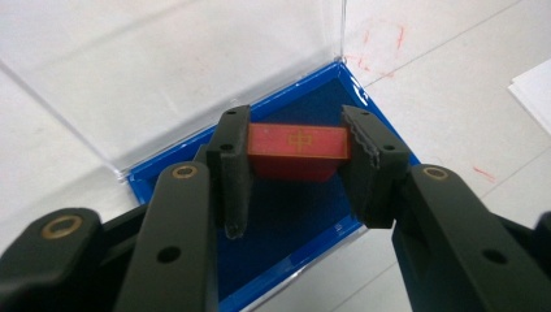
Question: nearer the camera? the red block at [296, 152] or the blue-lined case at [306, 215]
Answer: That would be the red block.

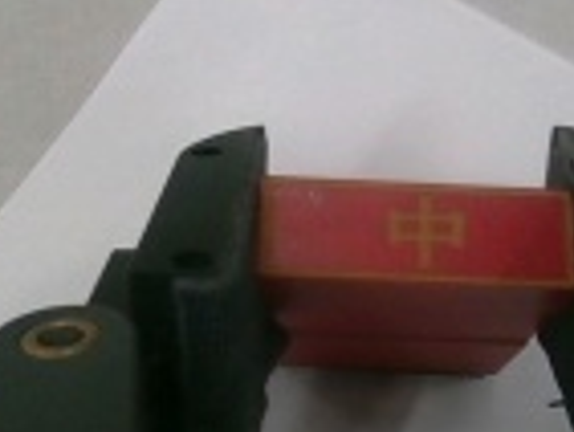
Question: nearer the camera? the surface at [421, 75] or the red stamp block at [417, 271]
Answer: That would be the red stamp block at [417, 271].

